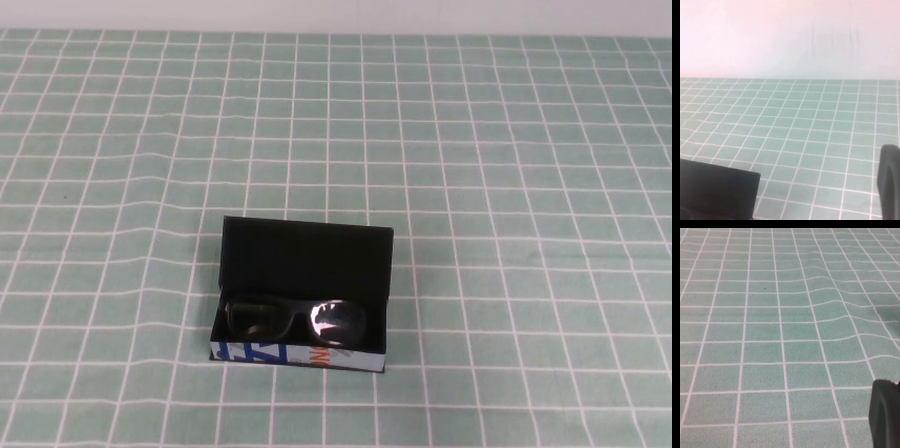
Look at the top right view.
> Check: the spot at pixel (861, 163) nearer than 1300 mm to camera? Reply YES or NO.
YES.
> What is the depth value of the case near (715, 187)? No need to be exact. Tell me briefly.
Roughly 453 mm from the viewpoint.
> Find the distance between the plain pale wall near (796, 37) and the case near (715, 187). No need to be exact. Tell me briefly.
About 504 mm apart.
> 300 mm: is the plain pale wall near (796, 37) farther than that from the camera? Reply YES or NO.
YES.
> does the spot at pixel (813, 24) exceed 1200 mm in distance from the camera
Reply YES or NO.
NO.
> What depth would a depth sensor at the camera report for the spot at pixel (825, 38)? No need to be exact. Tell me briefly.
Depth: 778 mm.
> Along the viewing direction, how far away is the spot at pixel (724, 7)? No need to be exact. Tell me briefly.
Around 813 mm.
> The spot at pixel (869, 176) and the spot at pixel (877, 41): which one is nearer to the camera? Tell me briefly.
The closer one is the spot at pixel (869, 176).
